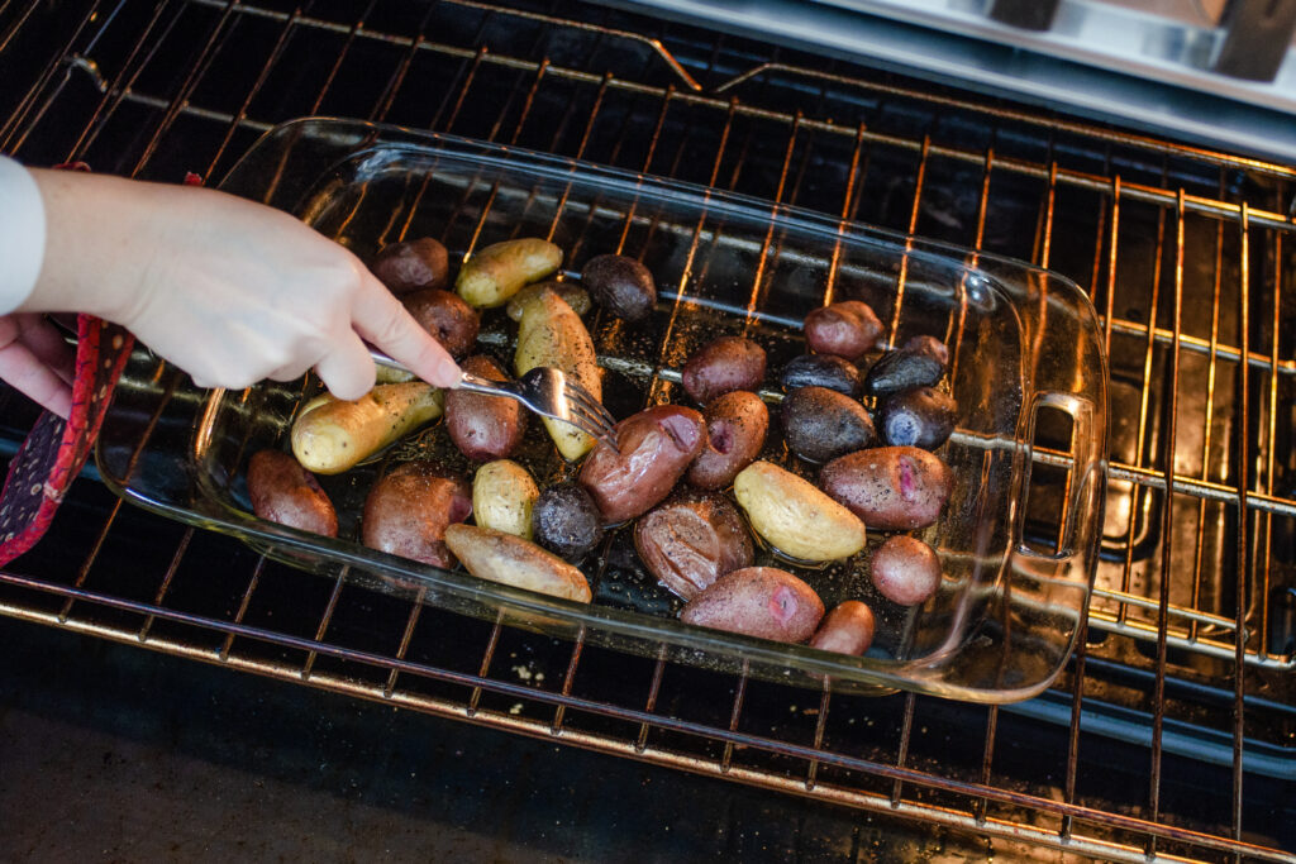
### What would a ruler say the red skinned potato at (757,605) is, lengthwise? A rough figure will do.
5 centimetres

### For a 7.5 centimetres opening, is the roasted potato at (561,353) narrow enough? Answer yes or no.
yes

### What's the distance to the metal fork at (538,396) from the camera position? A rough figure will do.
54 centimetres

